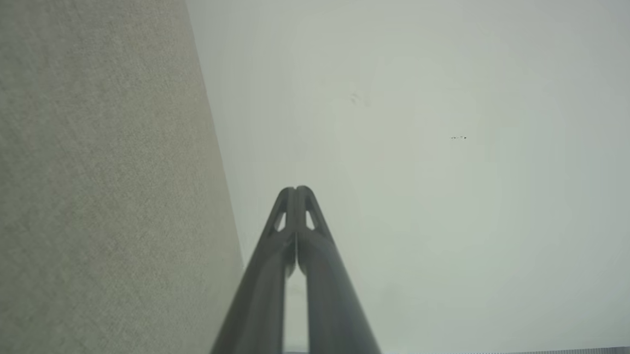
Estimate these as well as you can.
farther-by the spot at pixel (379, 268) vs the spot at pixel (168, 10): 644 millimetres.
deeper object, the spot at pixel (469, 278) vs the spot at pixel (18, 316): The spot at pixel (469, 278).
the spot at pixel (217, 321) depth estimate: 368 millimetres.
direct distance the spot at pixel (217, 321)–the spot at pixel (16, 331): 281 millimetres.
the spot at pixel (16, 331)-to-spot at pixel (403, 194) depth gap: 608 millimetres.
